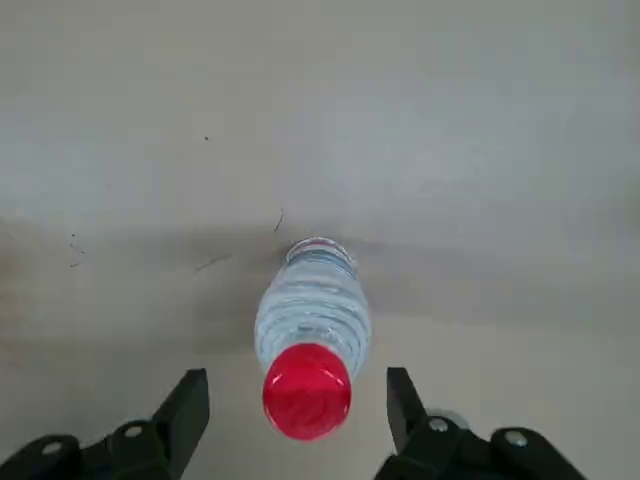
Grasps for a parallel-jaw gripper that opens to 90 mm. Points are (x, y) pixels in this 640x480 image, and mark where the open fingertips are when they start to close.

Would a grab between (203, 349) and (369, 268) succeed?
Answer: No

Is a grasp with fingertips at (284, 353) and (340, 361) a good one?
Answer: No

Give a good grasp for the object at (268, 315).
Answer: [[225, 390], [391, 314]]

